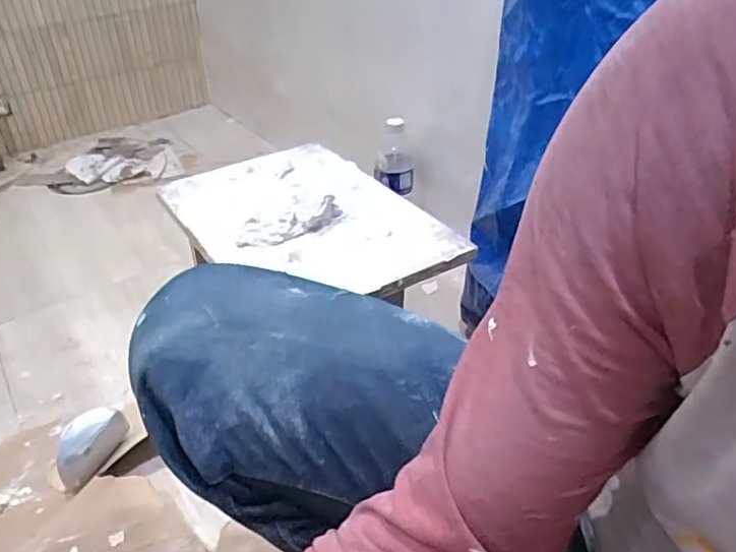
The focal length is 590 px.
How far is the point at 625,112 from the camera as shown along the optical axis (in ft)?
0.746

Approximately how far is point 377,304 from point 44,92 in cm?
169.3

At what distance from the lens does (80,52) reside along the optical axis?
1.625 m

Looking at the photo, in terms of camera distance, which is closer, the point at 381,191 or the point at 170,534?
the point at 170,534

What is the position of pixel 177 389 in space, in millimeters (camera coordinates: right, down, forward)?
(-118, 70, 357)

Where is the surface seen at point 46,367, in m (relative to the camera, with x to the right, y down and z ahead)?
(-0.539, 0.153, 0.953)

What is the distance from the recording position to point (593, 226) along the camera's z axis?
236 mm

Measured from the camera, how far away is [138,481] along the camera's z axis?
0.709 metres

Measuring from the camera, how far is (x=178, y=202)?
84.2 cm

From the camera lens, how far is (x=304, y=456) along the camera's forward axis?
1.216ft

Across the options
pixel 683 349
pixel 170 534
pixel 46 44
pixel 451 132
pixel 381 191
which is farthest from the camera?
pixel 46 44

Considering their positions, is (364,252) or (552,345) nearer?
(552,345)

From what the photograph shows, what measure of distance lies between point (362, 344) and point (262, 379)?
7.2cm

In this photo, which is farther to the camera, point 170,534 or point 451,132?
point 451,132

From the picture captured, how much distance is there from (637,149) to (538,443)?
0.130 meters

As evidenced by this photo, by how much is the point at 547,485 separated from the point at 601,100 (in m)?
0.167

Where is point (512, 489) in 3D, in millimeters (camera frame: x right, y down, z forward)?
(67, 100, 279)

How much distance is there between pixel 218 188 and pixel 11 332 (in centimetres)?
49.0

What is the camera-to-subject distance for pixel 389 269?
2.340ft

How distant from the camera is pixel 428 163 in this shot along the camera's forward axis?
3.680 feet

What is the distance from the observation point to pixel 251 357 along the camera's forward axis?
0.366 meters

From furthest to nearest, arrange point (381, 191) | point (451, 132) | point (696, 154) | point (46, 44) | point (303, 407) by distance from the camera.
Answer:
1. point (46, 44)
2. point (451, 132)
3. point (381, 191)
4. point (303, 407)
5. point (696, 154)
